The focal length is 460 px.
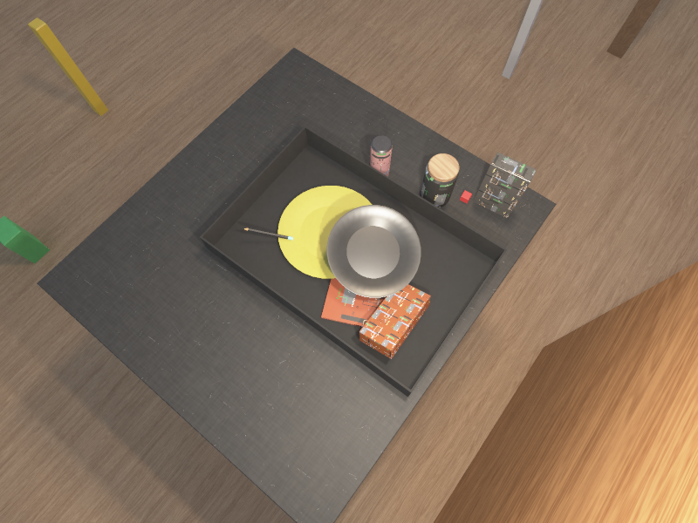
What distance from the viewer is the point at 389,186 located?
117.8 centimetres

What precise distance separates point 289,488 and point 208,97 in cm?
211.4

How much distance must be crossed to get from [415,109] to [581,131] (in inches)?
33.24

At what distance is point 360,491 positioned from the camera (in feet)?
5.722

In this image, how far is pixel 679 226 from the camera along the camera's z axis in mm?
2146

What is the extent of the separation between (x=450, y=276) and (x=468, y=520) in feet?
2.468

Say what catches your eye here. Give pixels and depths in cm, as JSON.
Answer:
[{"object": "plate", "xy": [373, 251], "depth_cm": 108.4}, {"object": "box", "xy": [503, 185], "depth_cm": 108.8}, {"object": "can", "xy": [380, 153], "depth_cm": 111.8}, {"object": "jar", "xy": [440, 179], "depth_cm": 108.0}]

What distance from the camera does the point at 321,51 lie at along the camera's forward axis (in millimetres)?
2581

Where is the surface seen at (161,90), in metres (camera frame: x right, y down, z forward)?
(-1.004, -0.920, 2.491)

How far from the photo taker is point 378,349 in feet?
3.277

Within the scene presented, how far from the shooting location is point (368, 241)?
1.087 metres

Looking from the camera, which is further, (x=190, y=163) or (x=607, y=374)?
(x=190, y=163)

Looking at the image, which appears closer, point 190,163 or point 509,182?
point 509,182

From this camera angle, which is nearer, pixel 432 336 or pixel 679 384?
pixel 679 384

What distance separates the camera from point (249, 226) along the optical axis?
46.77 inches

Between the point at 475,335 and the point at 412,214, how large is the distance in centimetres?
95.9

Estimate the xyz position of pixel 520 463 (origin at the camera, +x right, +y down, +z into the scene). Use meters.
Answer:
(0.467, 0.550, 1.265)

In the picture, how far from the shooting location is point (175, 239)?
118.0 cm
